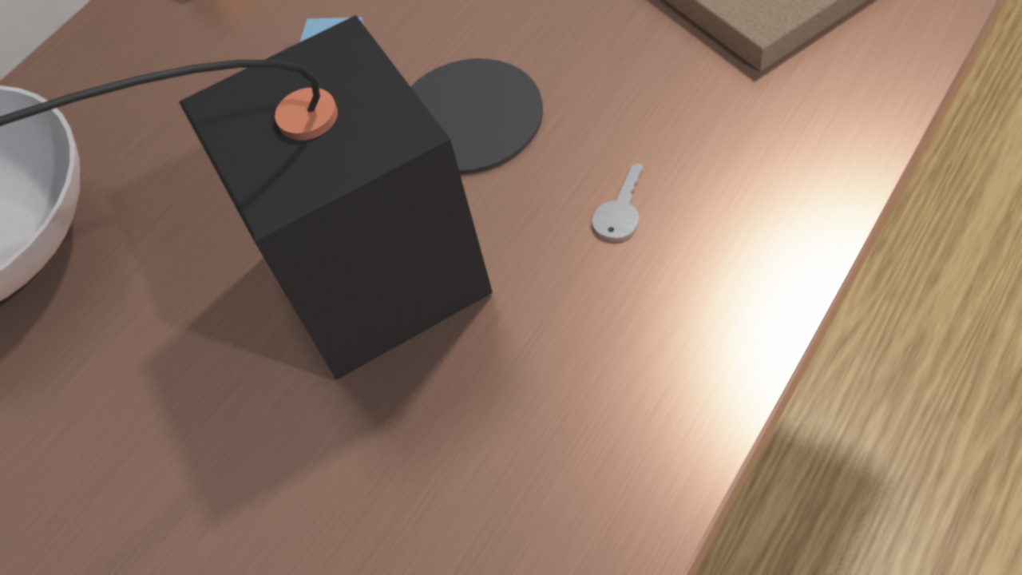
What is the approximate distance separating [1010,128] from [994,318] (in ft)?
1.06

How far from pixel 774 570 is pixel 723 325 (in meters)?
0.67

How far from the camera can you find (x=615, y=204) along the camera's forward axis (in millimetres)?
613

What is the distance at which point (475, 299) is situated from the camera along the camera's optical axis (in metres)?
0.59

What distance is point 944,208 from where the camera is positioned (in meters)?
1.37

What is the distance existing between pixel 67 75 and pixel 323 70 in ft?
1.11

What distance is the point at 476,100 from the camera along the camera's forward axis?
2.218 feet

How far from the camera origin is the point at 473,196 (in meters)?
0.64

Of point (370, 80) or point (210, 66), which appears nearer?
point (210, 66)

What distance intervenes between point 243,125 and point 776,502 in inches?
34.50

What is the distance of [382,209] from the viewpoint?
49.1 cm

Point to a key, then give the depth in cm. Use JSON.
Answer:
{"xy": [619, 212], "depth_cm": 60.9}

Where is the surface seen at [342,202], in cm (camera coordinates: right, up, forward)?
(-7.9, 4.0, 47.3)

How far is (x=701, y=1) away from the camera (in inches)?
26.57

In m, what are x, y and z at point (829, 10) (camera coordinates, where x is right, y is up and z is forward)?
(0.208, 0.181, 0.661)

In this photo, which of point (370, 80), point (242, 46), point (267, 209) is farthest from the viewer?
point (242, 46)

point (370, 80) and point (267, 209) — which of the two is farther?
point (370, 80)

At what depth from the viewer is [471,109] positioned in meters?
0.67
